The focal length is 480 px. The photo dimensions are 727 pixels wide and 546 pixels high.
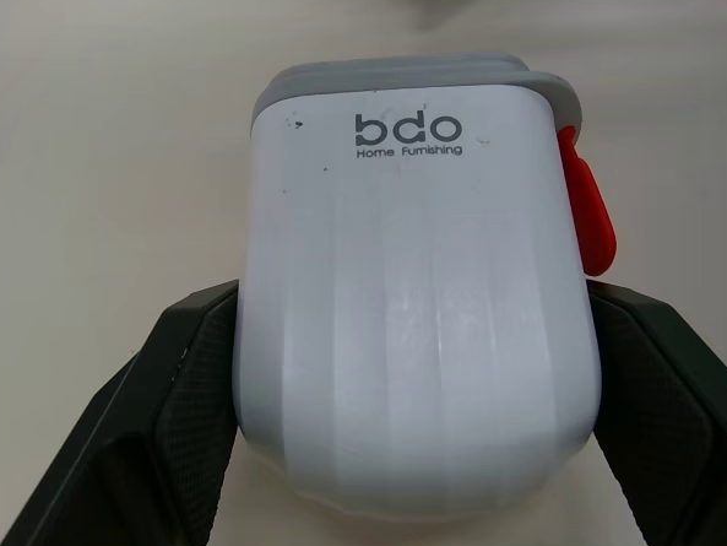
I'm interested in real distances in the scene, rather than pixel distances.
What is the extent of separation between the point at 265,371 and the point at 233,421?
0.017m

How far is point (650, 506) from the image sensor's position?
0.223 ft

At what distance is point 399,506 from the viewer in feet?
0.231

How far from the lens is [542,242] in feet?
0.260

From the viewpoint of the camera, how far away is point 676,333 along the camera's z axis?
6.8 centimetres

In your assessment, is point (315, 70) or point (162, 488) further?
point (315, 70)

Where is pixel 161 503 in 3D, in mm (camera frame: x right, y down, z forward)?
(-26, 29, 61)

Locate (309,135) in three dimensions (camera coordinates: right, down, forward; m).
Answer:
(-0.010, -0.026, 0.090)

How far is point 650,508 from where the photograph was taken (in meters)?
0.068

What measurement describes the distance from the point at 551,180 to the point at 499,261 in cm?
2.1

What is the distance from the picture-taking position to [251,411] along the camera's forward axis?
0.242 feet

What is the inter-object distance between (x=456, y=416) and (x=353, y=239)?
3.2cm

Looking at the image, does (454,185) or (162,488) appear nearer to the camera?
(162,488)

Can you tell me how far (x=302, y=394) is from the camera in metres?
0.070

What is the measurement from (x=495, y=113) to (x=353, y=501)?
0.071 meters

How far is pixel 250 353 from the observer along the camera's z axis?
0.248 feet

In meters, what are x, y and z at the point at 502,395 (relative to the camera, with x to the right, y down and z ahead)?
(0.020, 0.018, 0.070)

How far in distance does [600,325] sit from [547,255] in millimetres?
16

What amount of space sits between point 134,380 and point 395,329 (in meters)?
0.037

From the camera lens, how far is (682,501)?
6.2cm
